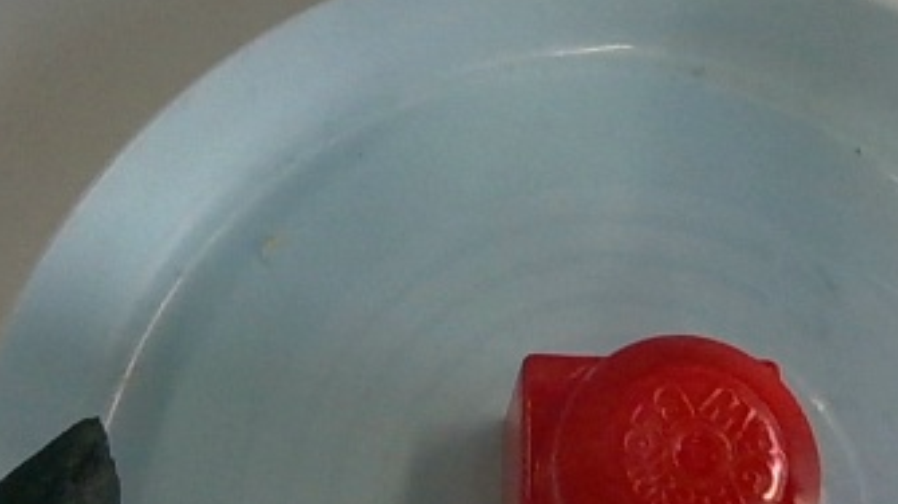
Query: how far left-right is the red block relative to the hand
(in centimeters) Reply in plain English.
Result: The off-center distance of the red block from the gripper centerline is 1.1 centimeters right.
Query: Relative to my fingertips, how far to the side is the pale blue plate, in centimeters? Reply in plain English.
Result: The TCP must translate sideways to align with the pale blue plate, by 4.2 centimeters left.
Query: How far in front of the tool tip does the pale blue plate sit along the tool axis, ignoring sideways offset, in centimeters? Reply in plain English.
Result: Counting only the direction the gripper points, the pale blue plate is ahead of the jaw tips by 6.6 centimeters.
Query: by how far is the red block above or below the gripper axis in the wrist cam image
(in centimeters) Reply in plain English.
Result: The up/down move of the end effector in its own frame that lines it up with the red block is 0.6 centimeters down.
